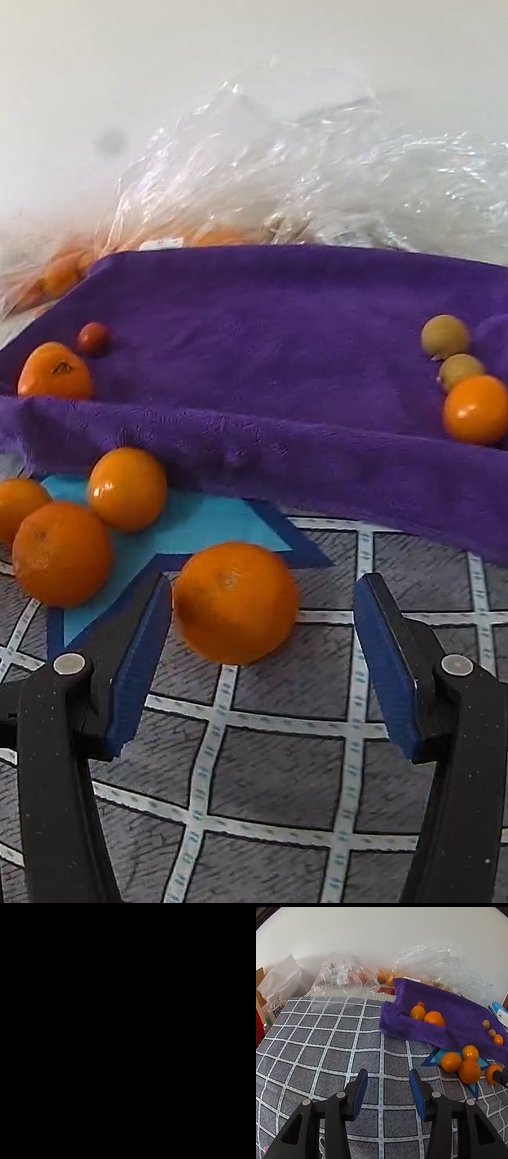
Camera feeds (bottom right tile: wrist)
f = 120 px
Q: Along the viewing direction, how far away is the grey checked bedspread located at (322, 1042)? No need to be exact.
A: ~0.17m
Q: What's the depth of the spot at (373, 1030) in this frame? No need to be exact.
A: ~0.20m
Q: What is the true 3D distance from the grey checked bedspread located at (322, 1042) to the spot at (428, 1113)? No need to be exact.
A: ~0.17m
Q: Is the spot at (404, 1091) set back farther from the camera than the spot at (448, 1004)? Return a boolean.
A: false
Q: Work out which of the spot at (309, 1050) and the spot at (460, 989) is closer to the camera.
A: the spot at (309, 1050)
Q: i need the depth for the spot at (428, 1113)
No need to be exact.
A: ~0.06m
